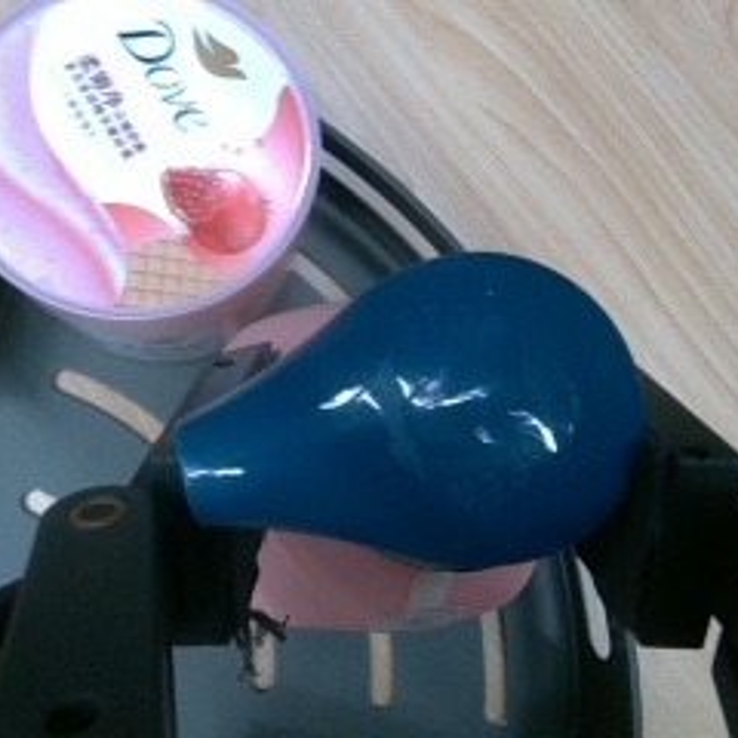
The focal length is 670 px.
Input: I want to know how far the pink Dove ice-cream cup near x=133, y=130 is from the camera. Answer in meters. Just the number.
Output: 0.171
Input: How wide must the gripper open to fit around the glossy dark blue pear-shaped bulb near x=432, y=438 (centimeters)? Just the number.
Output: 3.5
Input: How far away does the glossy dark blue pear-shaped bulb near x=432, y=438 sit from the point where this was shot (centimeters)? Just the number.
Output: 7.2
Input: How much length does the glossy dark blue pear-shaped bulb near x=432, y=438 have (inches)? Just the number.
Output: 2.1
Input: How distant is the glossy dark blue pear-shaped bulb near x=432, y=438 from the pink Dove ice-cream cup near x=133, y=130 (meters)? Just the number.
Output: 0.136
